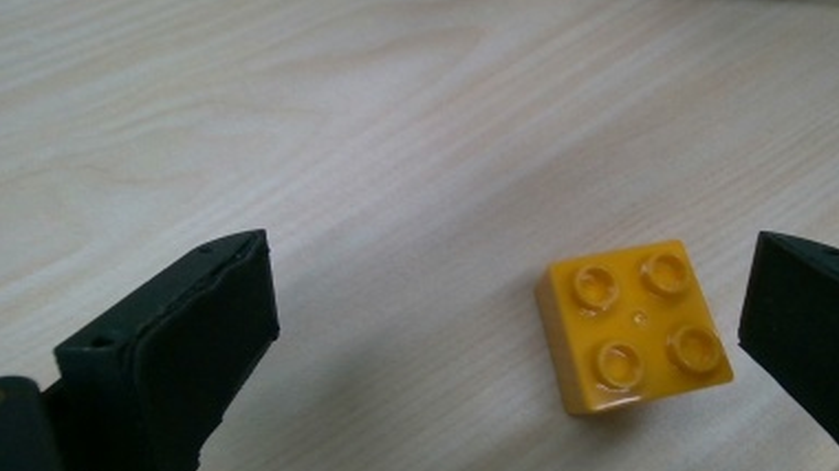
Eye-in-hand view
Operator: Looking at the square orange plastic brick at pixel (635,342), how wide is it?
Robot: 3.5 cm or so.
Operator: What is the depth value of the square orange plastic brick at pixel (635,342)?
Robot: Looks like 10.2 cm.
